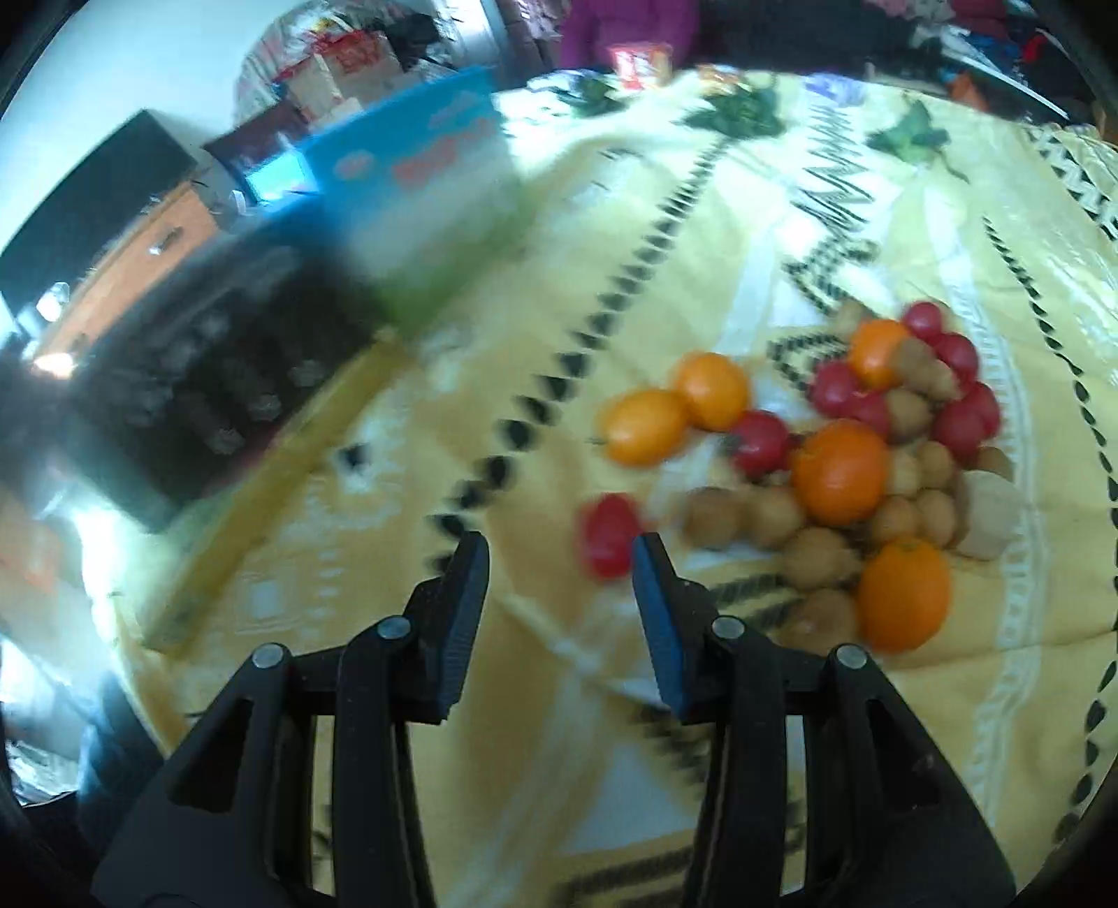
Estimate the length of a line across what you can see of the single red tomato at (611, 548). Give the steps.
Real size ~ 3.0 cm
Endpoints: (611, 493), (611, 580)
Apparent size = 580 - 493 = 87 px
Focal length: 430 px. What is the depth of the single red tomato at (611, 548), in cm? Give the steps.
Depth = focal length * real size / apparent size = 430 * 3.0 / 87 = 14.8 cm
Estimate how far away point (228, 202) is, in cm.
100.6
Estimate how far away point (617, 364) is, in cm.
20.6
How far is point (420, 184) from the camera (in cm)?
22.9
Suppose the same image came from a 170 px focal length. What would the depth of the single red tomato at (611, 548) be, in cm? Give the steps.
Depth = focal length * real size / apparent size = 170 * 3.0 / 87 = 5.9 cm
